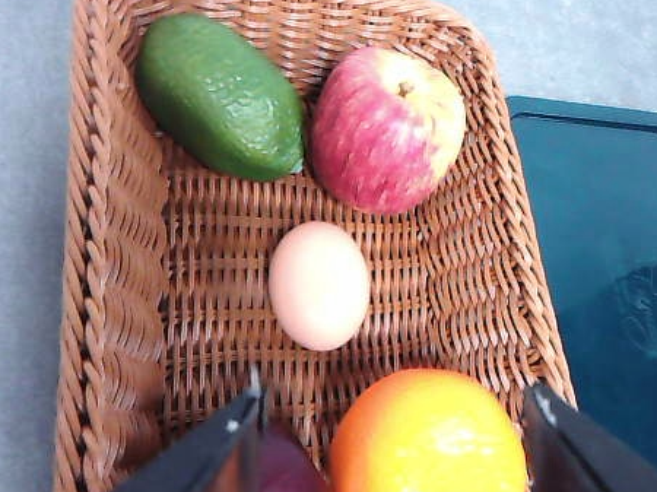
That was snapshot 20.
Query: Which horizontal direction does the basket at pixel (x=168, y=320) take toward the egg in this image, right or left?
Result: right
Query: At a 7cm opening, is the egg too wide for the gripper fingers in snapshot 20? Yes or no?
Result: No.
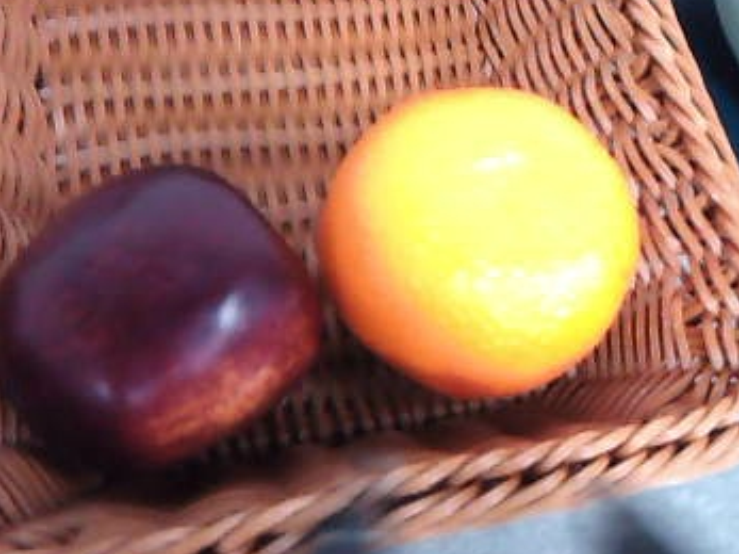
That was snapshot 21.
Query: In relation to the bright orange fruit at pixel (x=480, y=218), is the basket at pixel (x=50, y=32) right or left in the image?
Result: left
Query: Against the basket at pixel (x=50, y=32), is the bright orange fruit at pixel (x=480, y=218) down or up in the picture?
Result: down
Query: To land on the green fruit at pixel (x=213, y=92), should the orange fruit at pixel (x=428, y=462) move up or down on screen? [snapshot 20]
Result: up
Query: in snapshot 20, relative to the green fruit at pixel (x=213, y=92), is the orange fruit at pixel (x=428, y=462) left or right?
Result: right
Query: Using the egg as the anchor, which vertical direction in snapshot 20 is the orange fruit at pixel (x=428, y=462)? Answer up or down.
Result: down
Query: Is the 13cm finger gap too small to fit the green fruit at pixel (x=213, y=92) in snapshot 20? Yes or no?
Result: No.
